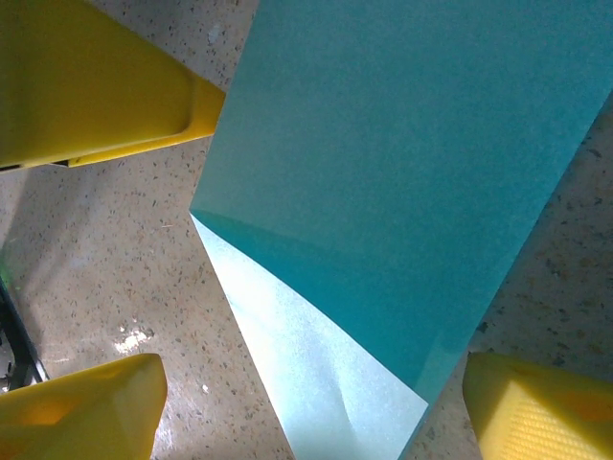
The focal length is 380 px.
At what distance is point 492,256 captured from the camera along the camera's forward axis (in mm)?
105

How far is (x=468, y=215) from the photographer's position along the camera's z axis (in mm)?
106

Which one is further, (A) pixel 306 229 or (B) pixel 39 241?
(B) pixel 39 241

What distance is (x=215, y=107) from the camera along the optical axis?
0.136 meters

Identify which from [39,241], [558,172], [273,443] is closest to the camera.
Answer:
[558,172]

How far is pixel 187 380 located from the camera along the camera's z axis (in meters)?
0.192

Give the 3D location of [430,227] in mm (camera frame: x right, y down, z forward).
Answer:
(36, -2, 110)

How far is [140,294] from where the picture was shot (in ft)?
0.720

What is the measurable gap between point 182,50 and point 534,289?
0.650 feet

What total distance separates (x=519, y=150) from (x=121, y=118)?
9.8 cm

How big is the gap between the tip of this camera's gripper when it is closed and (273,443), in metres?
0.085

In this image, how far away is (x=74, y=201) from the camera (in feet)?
0.905

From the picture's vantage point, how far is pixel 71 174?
27.9 centimetres

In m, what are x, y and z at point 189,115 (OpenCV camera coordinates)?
(-0.027, -0.027, 0.085)

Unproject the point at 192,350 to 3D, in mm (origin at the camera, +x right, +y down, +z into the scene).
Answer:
(-59, 59, 190)

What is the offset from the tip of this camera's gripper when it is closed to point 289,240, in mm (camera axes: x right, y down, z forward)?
(-7, -33, 28)

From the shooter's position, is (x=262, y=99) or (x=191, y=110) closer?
(x=191, y=110)

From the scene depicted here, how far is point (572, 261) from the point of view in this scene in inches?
3.83

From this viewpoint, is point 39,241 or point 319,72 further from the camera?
point 39,241

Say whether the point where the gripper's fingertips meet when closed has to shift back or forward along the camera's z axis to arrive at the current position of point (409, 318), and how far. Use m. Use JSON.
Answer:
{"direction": "forward", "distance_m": 0.021}

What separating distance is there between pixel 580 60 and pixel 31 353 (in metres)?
0.413

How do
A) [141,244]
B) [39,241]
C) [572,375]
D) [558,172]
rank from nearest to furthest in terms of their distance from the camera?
[572,375] → [558,172] → [141,244] → [39,241]

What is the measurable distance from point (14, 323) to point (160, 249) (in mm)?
243

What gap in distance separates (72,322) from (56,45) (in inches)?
10.48

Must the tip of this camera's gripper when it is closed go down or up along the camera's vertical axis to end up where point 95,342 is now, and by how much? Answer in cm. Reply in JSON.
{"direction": "down", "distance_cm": 3.9}

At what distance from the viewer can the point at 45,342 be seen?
0.303m
